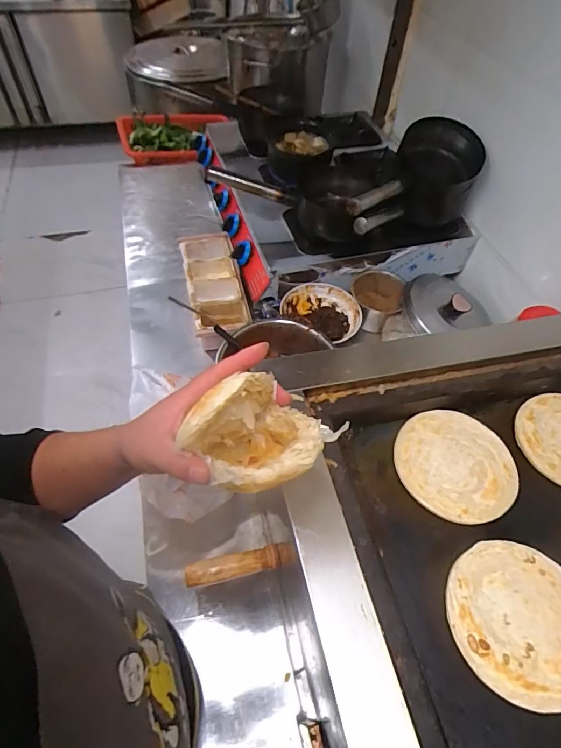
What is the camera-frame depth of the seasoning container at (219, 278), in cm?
96.7
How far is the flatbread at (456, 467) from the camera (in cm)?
49.0
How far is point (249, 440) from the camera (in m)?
0.305
